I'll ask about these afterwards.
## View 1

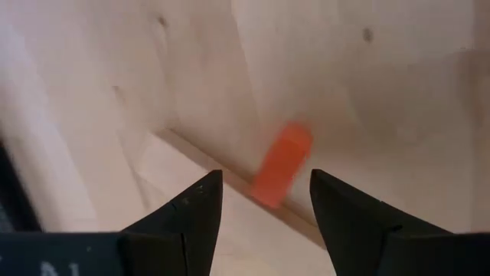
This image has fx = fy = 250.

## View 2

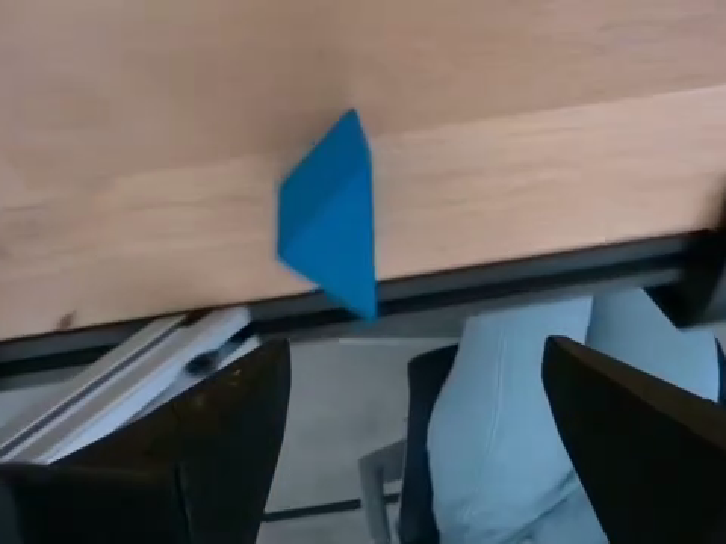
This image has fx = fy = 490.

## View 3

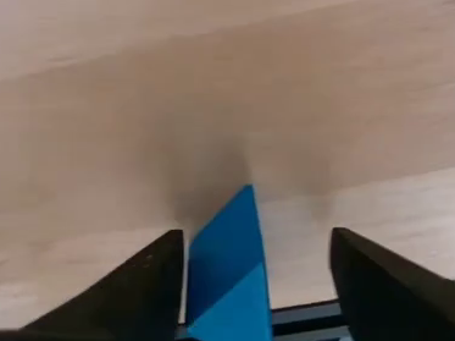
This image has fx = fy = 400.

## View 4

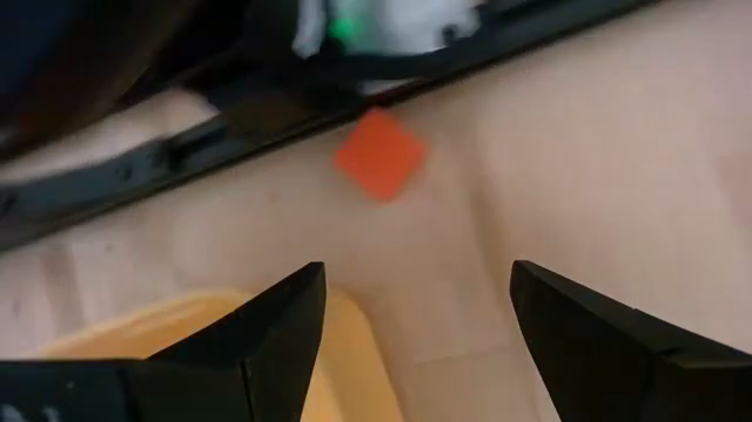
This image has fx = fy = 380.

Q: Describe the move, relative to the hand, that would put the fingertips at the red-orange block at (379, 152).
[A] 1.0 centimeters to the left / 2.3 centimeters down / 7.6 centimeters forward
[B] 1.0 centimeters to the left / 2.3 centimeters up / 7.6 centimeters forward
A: [B] 1.0 centimeters to the left / 2.3 centimeters up / 7.6 centimeters forward
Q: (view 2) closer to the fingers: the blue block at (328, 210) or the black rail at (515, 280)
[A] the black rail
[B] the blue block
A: [B] the blue block
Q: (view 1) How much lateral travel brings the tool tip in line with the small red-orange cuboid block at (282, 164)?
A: 0.8 centimeters to the right
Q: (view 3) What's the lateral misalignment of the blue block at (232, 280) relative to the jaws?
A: 0.6 centimeters to the left
